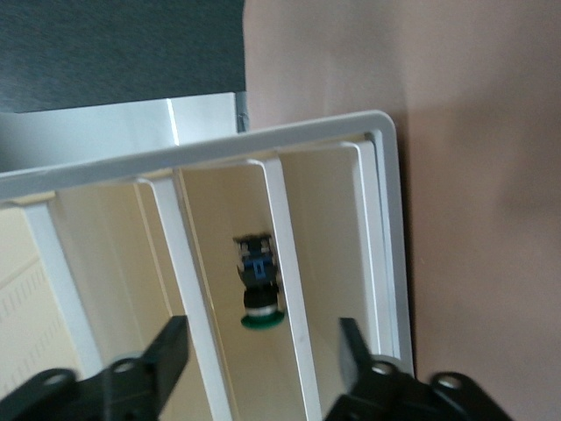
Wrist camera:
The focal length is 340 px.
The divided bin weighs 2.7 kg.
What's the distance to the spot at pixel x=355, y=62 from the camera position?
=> 273mm
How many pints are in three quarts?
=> There are six pints in three quarts.
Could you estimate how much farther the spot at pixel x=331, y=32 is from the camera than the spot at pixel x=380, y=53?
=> 60mm
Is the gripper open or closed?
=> The gripper is open.
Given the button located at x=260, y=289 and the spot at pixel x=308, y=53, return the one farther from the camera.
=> the spot at pixel x=308, y=53
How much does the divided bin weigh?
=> The divided bin weighs 2.7 kg.
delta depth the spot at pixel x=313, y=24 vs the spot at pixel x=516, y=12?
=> 184mm
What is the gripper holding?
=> Nothing
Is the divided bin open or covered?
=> The divided bin is open at the top.
